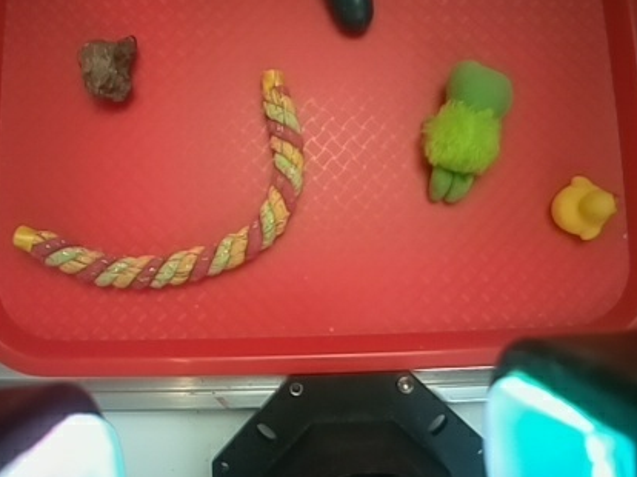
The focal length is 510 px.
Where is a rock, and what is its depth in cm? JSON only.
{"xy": [108, 68], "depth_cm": 27.7}
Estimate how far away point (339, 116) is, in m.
0.299
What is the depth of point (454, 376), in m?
0.285
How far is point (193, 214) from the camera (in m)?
0.292
